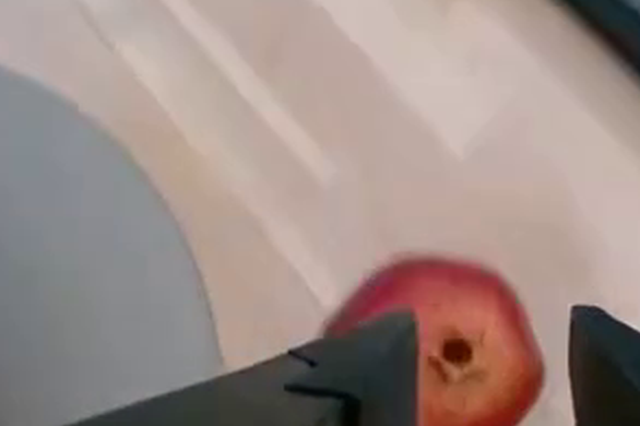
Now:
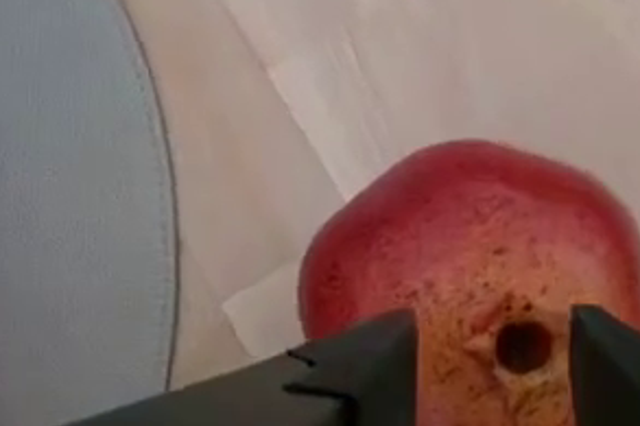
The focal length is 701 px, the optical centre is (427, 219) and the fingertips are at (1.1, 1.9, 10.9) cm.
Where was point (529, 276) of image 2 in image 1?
[457, 317]
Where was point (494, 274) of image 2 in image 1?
[435, 316]
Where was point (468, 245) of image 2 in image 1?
[422, 303]
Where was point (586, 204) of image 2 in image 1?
[488, 283]
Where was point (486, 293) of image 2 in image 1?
[433, 327]
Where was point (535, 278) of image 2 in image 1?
[462, 316]
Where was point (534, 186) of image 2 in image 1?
[453, 272]
